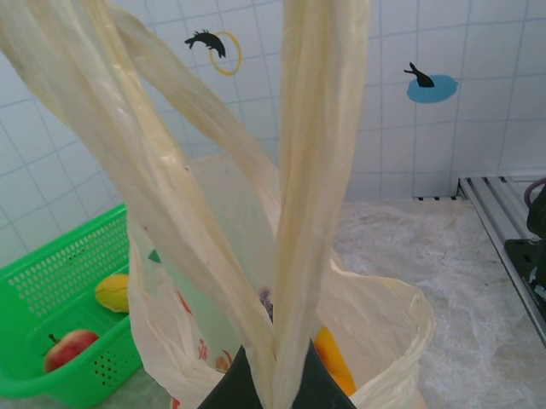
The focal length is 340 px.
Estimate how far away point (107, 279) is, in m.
0.485
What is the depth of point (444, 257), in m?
0.485
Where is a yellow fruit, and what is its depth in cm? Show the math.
Position in the image: (111, 291)
Edges: (111, 275), (111, 309)
Size in pixels = 309 - 275 = 34 px
True size ~ 4.8 cm
Distance = focal length * true size / size in pixels = 340 * 4.8 / 34 = 48.0 cm
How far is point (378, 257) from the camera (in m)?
0.507
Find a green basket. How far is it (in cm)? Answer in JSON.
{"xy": [46, 287], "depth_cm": 48.9}
